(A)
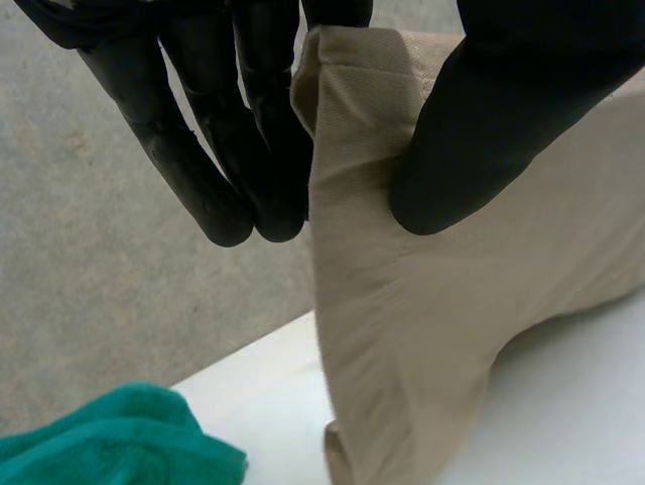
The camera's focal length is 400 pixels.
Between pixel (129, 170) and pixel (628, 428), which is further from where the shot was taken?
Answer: Pixel (129, 170) sits farther back.
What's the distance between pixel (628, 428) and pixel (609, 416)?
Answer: Roughly 1.3 centimetres.
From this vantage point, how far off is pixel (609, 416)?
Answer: That's 29.3 centimetres.
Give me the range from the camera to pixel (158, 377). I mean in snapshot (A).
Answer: 65.3 centimetres or so.
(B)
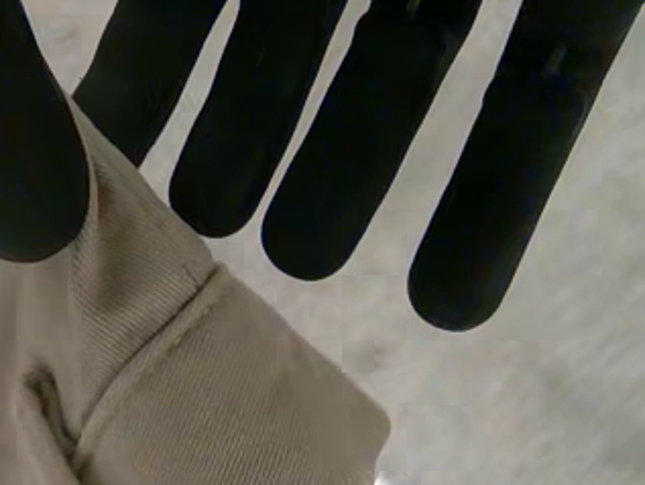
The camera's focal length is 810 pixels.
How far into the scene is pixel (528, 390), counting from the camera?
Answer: Close to 61.3 centimetres.
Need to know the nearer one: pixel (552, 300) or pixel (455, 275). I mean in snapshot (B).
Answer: Pixel (455, 275) is closest.
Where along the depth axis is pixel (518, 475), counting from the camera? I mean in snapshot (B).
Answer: Roughly 61.9 centimetres from the viewpoint.
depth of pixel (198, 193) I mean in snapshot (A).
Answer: It's 12.0 centimetres away.
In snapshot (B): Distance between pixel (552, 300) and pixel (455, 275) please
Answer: About 50.0 centimetres apart.
